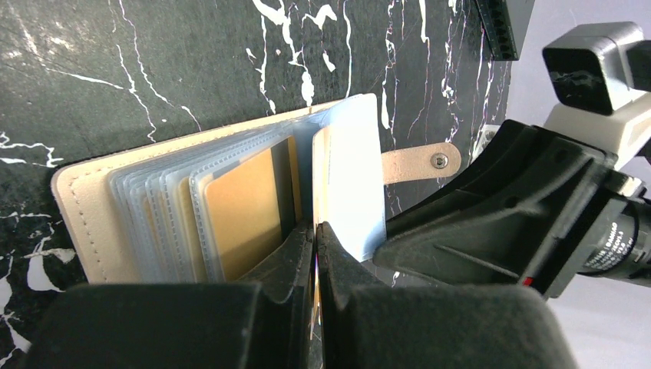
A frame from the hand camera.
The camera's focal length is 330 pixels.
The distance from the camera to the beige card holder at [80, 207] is 8.8 cm.
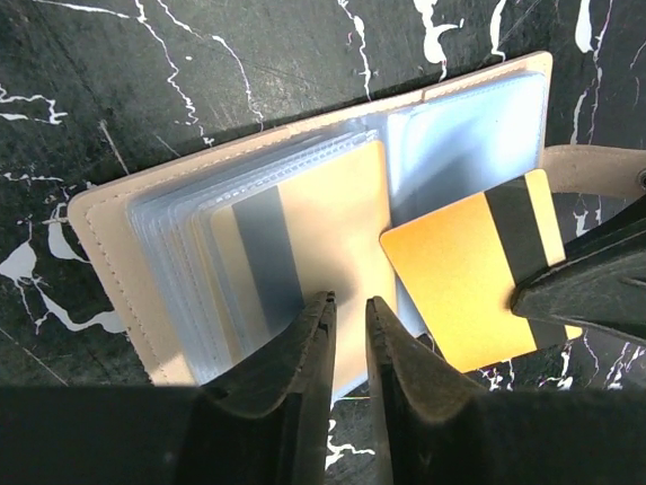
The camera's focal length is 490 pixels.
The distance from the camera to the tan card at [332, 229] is 14.1 cm.
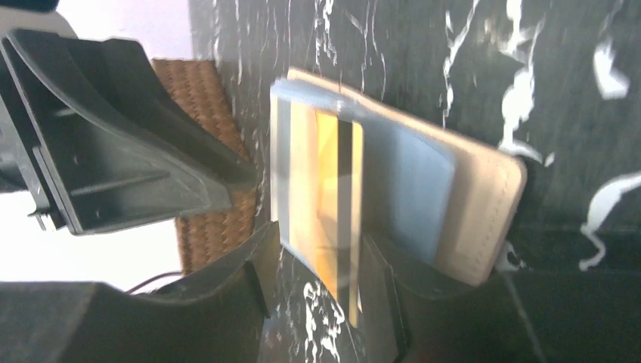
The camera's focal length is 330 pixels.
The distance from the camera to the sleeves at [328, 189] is 14.3 cm.
